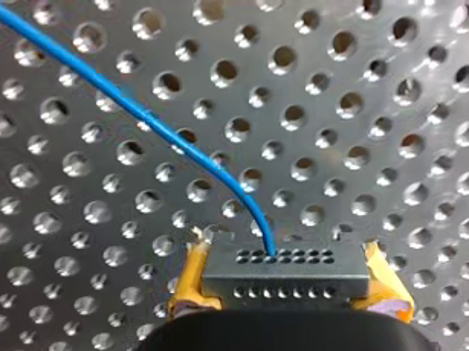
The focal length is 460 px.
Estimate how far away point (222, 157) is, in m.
0.172
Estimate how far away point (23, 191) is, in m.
0.171
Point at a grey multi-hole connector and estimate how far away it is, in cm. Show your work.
Position in the image: (315, 276)
Edge pixels: (203, 273), (367, 273)
Size in pixels = 367 - 203 = 164 px
Physical size ~ 4.1 cm
Depth = focal length * physical size / size in pixels = 460 * 4.1 / 164 = 11.5 cm
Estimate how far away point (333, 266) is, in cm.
11.6
